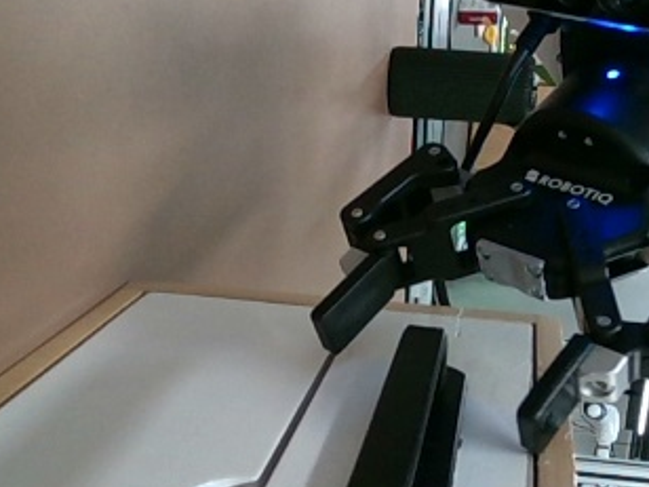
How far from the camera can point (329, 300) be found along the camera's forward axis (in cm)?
31.8

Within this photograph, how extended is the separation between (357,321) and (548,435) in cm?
9.6

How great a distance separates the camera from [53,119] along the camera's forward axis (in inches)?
13.32

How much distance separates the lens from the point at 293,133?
68.7 cm

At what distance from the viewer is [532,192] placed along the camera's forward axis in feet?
0.956

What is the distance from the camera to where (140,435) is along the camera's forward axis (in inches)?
11.48

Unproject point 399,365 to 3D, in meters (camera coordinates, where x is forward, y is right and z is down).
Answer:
(0.249, 0.023, 0.038)

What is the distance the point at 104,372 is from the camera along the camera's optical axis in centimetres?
33.6

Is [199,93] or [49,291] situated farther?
[199,93]

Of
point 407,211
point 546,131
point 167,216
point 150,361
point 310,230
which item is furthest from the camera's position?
point 310,230

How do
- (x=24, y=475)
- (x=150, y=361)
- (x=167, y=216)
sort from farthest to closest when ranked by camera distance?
(x=167, y=216)
(x=150, y=361)
(x=24, y=475)

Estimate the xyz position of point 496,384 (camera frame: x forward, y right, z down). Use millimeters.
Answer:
(296, 64, 52)

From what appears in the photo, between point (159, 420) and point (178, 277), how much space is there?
18.0 cm

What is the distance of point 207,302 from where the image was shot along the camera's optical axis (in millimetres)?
398

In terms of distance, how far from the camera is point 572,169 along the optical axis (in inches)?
11.24

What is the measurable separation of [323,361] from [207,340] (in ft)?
0.185

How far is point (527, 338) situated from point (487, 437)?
79 millimetres

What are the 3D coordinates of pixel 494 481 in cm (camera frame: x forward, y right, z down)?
(24.0, 5.1, 7.2)

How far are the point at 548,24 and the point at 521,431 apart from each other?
14.3 centimetres

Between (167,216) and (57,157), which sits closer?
(57,157)

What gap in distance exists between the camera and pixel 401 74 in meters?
1.118

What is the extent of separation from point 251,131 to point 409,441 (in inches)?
15.70

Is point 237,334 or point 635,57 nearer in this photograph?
point 635,57
